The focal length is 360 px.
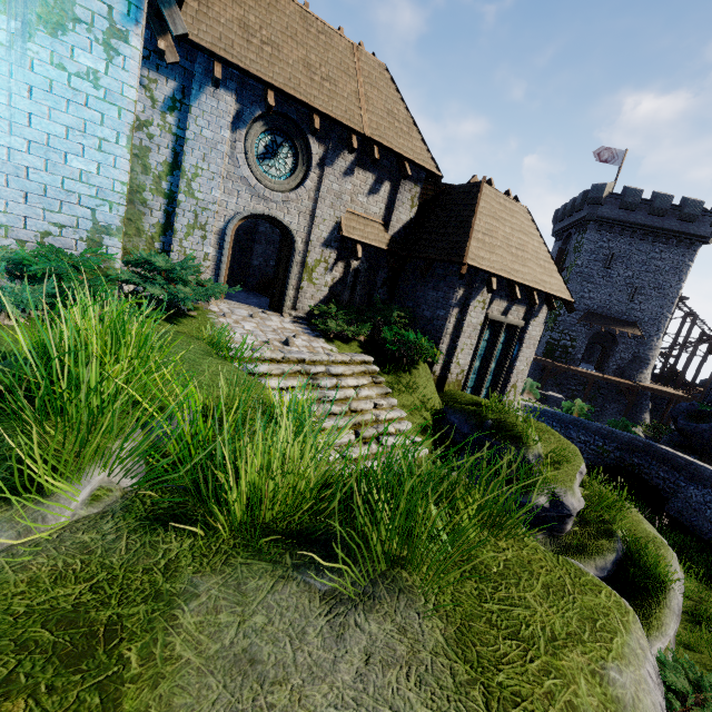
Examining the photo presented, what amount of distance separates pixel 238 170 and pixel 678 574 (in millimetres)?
14212

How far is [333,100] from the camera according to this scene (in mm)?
10430

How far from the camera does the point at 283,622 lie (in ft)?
5.18

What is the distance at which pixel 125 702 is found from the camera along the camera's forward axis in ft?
3.88

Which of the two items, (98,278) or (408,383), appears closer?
(98,278)

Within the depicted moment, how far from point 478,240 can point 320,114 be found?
6.04 metres

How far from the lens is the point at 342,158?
11.1 meters

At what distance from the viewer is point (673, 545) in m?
13.3

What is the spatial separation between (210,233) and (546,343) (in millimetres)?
36317

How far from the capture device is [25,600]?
143cm

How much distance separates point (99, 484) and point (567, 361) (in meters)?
41.8

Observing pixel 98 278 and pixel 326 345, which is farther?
pixel 326 345

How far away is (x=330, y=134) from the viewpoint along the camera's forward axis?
10.8 metres

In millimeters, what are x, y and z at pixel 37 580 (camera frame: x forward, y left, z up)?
(1536, 1375, -967)

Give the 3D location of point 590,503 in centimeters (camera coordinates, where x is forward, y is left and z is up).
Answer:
(803, -528, -333)

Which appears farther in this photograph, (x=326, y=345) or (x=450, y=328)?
(x=450, y=328)

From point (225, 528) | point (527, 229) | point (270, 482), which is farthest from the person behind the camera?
point (527, 229)

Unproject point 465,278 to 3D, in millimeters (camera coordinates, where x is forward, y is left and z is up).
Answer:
(11602, -3571, 2520)

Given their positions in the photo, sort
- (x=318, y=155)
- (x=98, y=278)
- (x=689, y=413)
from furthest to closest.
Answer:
(x=689, y=413), (x=318, y=155), (x=98, y=278)

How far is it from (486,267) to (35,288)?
35.6 ft

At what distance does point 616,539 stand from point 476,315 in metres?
7.11

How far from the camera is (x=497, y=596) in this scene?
1915 millimetres

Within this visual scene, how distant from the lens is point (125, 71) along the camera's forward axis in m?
5.84
